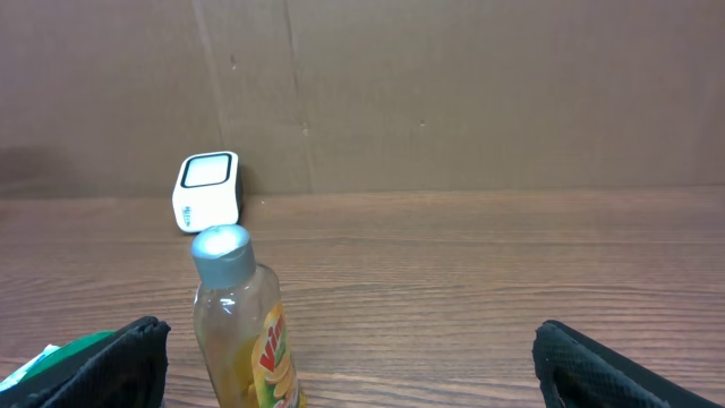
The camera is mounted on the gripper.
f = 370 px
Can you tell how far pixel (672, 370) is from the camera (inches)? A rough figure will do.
~11 in
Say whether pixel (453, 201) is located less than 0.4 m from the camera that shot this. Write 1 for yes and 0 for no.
0
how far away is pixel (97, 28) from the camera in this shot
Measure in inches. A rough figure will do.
~23 in
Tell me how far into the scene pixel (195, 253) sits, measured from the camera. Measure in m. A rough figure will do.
~0.19 m
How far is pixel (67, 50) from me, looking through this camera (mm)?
~606 mm
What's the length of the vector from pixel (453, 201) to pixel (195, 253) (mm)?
~463 mm
